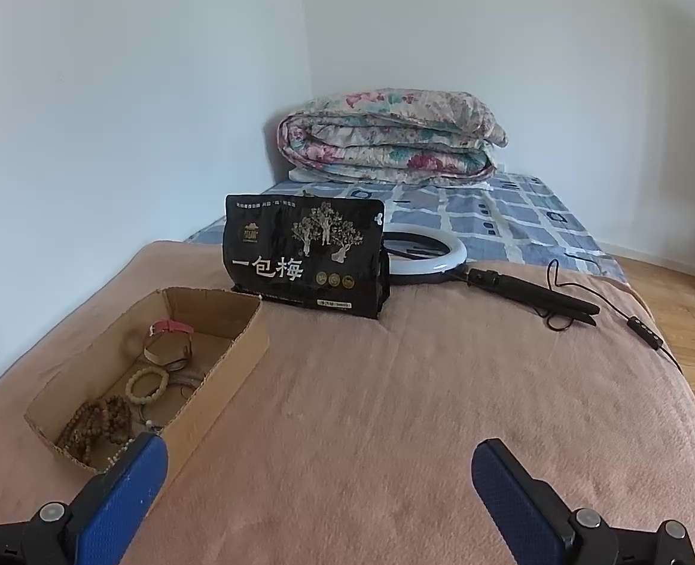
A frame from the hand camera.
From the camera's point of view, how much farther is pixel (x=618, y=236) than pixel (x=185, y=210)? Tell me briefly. Compared with pixel (x=185, y=210), pixel (x=618, y=236) is farther from the lens by 63.5 centimetres.
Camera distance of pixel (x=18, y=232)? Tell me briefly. Along the camera's viewing axis, pixel (x=18, y=232) is 40.8 centimetres out.
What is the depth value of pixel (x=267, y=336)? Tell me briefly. The depth of pixel (x=267, y=336) is 42.1 centimetres.
